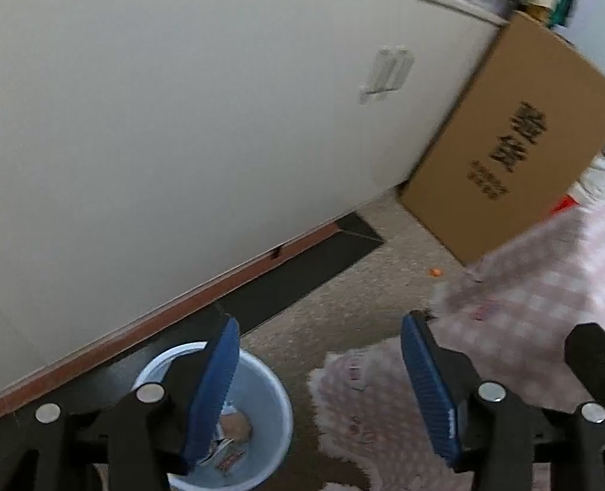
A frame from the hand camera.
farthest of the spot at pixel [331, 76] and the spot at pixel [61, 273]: spot at pixel [331, 76]
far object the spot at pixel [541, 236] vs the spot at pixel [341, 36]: spot at pixel [341, 36]
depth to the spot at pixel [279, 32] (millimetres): 419
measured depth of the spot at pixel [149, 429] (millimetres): 67
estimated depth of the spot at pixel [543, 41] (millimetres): 742
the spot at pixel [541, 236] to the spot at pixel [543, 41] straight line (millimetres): 809
